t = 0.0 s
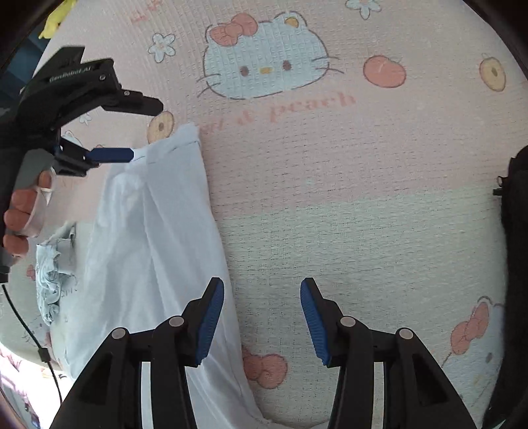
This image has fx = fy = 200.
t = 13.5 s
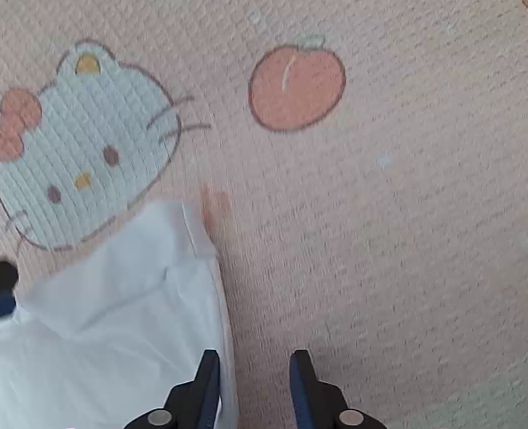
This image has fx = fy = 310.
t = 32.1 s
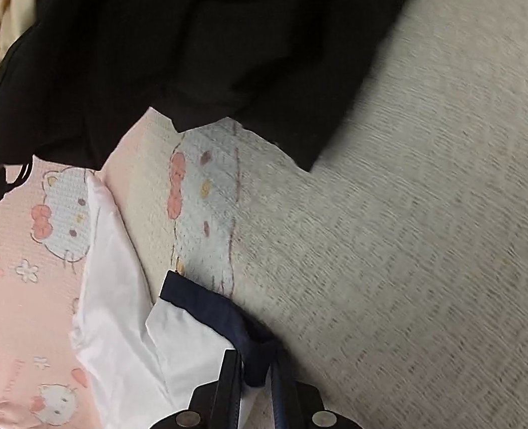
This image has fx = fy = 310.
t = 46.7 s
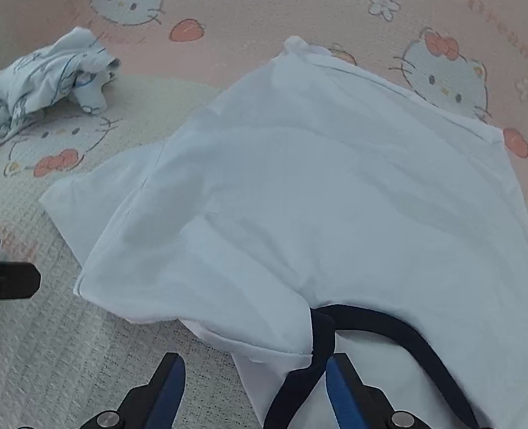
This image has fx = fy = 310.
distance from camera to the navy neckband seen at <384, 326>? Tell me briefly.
Roughly 17.6 cm.
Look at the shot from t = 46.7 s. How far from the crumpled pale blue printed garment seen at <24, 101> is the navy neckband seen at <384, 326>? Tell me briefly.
Around 39.2 cm.
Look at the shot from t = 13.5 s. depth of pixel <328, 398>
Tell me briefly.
About 8.0 cm.
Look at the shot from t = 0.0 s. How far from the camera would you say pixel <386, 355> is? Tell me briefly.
Roughly 5.9 cm from the viewpoint.
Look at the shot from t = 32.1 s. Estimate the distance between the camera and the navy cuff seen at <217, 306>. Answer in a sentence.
I'd say 16.0 cm.
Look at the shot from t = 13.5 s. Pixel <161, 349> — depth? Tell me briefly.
Somewhere near 13.4 cm.
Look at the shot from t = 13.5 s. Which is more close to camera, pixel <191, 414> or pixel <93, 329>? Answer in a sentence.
Pixel <191, 414> is in front.
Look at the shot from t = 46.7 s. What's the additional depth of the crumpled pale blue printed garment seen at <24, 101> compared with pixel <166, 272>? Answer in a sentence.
The gap is 7.7 cm.
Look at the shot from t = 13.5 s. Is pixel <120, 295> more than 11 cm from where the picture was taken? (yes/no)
Yes.
